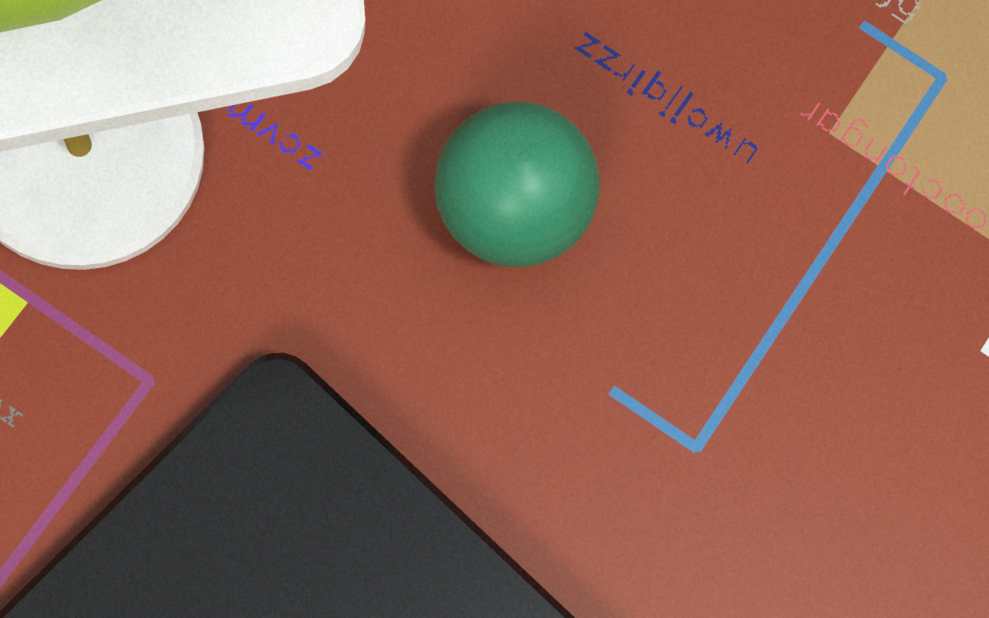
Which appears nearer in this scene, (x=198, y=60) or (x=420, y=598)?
(x=198, y=60)

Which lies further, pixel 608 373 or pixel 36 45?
pixel 608 373

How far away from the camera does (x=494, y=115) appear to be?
46.8cm

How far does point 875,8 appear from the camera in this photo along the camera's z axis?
0.519m

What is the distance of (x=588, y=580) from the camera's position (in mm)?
476

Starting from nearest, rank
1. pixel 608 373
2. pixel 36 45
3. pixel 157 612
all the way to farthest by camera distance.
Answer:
1. pixel 36 45
2. pixel 157 612
3. pixel 608 373

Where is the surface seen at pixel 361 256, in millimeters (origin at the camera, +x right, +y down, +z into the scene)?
(-33, -13, 492)

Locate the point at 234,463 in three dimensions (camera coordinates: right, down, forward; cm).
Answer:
(-6.1, 3.6, 46.5)

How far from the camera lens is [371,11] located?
1.668 feet

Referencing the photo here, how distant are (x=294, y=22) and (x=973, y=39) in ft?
0.745

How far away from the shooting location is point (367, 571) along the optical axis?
0.461m

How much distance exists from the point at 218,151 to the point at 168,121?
0.049ft

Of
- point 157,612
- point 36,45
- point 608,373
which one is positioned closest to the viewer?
point 36,45

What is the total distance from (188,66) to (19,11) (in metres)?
0.043

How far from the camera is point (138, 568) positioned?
0.457 m

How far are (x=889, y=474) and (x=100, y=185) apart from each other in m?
0.205

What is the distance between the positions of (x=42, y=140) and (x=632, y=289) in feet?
0.596

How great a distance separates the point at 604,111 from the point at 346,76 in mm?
66

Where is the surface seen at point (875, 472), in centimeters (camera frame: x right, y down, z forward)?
(9.3, 4.0, 48.8)

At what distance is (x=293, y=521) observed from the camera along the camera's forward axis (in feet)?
1.517

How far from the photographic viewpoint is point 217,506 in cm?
46.2

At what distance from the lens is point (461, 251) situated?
49.4 cm

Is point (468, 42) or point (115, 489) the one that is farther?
point (468, 42)
